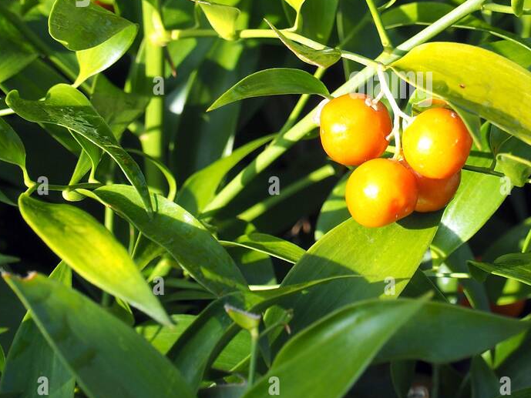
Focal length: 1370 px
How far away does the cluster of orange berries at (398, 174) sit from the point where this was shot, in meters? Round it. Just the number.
0.20
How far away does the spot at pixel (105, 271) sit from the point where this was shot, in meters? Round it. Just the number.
0.19
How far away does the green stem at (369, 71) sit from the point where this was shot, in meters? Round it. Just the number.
0.20
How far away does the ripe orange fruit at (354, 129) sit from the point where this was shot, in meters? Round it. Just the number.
0.20
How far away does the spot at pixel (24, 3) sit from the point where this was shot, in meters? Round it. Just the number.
0.24
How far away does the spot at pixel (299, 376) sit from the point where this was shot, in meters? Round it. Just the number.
0.18
